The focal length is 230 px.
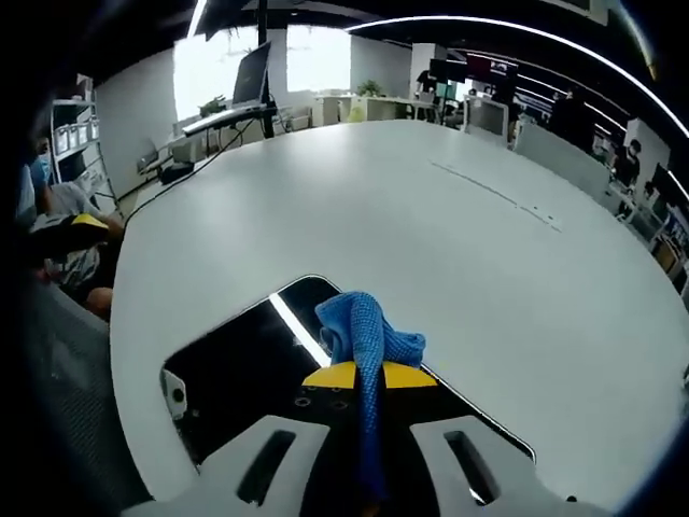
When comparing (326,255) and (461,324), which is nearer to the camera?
(461,324)

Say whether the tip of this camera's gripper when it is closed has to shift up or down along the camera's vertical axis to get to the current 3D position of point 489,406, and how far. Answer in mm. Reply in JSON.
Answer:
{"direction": "down", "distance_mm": 39}

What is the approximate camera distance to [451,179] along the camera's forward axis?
370mm

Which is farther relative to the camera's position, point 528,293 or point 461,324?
point 528,293

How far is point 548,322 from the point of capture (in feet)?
0.500

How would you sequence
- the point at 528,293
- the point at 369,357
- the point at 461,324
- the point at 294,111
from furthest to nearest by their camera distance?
1. the point at 294,111
2. the point at 528,293
3. the point at 461,324
4. the point at 369,357

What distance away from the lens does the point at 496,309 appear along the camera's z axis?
0.166 metres

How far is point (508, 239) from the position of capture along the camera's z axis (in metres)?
0.242

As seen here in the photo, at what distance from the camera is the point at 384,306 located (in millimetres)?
168

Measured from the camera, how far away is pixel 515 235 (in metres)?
0.251

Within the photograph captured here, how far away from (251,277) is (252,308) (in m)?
0.037

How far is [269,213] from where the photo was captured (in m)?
0.260

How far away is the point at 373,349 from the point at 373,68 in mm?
5823

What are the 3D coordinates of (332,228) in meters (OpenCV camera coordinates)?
(-0.027, -0.035, 0.238)

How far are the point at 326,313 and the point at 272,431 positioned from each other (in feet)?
0.265

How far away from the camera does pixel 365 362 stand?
0.320ft

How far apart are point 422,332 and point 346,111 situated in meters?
4.465

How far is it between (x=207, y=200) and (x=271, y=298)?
25.0cm

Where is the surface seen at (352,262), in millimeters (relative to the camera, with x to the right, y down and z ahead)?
(-4, 0, 202)

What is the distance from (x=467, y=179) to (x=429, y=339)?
358 mm

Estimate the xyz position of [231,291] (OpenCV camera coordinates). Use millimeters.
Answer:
(-106, 25, 171)

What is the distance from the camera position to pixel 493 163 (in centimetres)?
50.2

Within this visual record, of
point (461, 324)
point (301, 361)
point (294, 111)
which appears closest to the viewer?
point (301, 361)

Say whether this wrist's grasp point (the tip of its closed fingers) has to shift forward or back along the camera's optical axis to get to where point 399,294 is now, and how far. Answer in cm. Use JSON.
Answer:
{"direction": "forward", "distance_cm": 4.9}

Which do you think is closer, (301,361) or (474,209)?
(301,361)

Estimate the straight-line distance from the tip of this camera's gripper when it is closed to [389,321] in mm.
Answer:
35

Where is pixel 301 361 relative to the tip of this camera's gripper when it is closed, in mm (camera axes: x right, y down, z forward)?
(-46, 7, 3)
